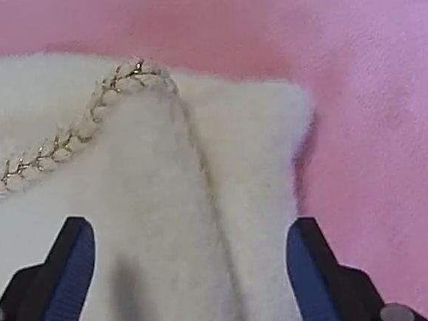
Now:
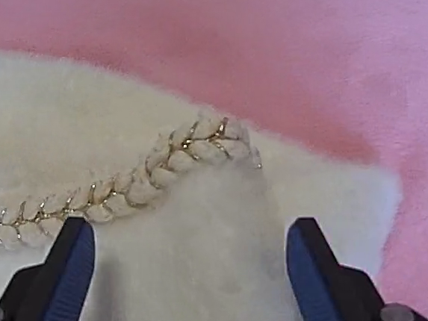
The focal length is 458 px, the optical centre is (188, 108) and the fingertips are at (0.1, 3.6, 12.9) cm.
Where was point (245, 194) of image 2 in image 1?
[161, 111]
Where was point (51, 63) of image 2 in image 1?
[29, 58]
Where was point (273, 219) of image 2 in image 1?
[192, 133]
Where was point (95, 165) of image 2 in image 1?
[60, 120]
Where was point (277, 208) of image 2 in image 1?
[198, 125]
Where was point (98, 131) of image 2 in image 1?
[67, 100]
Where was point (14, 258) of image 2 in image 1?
[5, 207]
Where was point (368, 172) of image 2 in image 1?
[276, 84]
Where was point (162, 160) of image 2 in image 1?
[99, 100]
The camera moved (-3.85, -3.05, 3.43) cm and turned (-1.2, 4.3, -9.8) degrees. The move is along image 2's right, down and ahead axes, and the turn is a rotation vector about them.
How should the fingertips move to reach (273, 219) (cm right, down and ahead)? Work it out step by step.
In image 1: (192, 133)
Lens distortion: small
Without the rotation = (192, 133) rotated by (1.2, -4.3, 9.8) degrees = (154, 121)
Shift in x = 154 - 273 = -119 px
Pixels from centre = 154 - 188 = -34 px
Depth = (focal length * move right - pixels from centre * move ahead) / shift = (458 * (-3.85) - (-34) * 3.43) / (-119) = (-1763.3 - (-116.62)) / (-119) = -1646.68 / (-119) = 13.8 cm
Right of the camera: about 2.7 cm
Down from the camera: about 3.5 cm
From the fingertips = (right, down, depth) - fingertips = (2.7, 3.5, 13.8) - (0.1, 3.6, 12.9) = (2.6, -0.1, 0.9) cm
Between the fingers? maybe
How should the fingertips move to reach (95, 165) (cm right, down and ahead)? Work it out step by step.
In image 1: (60, 120)
Lens distortion: small
Without the rotation = (60, 120) rotated by (1.2, -4.3, 9.8) degrees = (23, 85)
Shift in y = 85 - 165 = -80 px
Pixels from centre = 85 - 108 = -23 px
Depth = (focal length * move down - pixels from centre * move ahead) / shift = (458 * (-3.05) - (-23) * 3.43) / (-80) = (-1396.9 - (-78.89)) / (-80) = -1318.01 / (-80) = 16.5 cm
Right of the camera = (x - centre x) * depth / focal length = (95 - 188) * 16.5 / 458 = -3.4 cm
Down from the camera = (y - centre y) * depth / focal length = (165 - 108) * 16.5 / 458 = 2.1 cm
From the fingertips = (right, down, depth) - fingertips = (-3.4, 2.1, 16.5) - (0.1, 3.6, 12.9) = (-3.5, -1.5, 3.6) cm
Between the fingers? no
